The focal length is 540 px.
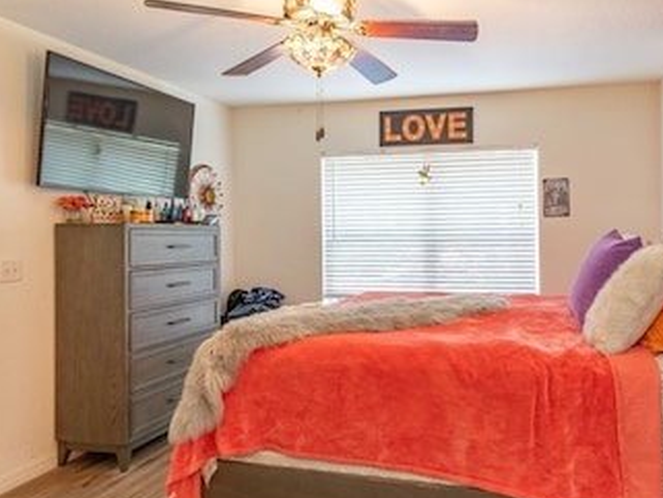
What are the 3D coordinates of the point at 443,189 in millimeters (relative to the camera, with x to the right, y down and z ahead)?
(973, -512, 4523)

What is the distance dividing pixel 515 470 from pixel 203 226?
281 centimetres

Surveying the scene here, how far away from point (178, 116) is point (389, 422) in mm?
3060

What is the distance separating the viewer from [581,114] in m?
4.00

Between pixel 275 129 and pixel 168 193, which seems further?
pixel 275 129

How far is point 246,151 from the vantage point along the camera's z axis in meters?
5.14

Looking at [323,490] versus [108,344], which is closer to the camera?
[323,490]

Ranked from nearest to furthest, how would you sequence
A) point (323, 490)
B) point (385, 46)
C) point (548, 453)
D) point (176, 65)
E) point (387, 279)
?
point (548, 453), point (323, 490), point (385, 46), point (176, 65), point (387, 279)

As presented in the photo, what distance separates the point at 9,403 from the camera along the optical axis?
322cm

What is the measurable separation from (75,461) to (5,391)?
625 millimetres

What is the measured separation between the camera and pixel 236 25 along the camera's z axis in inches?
119

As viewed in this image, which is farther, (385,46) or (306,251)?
(306,251)

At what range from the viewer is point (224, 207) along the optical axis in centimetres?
509

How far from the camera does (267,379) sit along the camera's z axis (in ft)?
6.78

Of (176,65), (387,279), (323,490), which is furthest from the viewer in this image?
(387,279)

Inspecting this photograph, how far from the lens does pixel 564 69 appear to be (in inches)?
140

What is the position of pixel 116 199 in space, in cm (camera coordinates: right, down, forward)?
(-138, -33, 387)

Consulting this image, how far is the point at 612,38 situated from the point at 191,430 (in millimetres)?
2992

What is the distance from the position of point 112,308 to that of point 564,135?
11.1 feet

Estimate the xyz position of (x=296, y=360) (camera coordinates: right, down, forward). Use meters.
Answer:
(-0.11, 0.41, 2.04)

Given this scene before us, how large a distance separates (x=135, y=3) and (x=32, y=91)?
3.12ft

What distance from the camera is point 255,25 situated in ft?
9.93

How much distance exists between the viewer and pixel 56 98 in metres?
3.34
